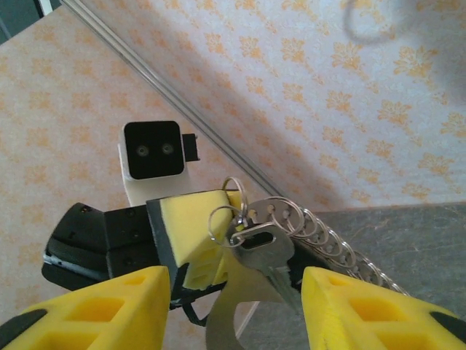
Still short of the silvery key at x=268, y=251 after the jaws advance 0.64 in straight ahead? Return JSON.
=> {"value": true}
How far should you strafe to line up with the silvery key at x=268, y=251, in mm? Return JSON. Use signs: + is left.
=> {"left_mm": -14}
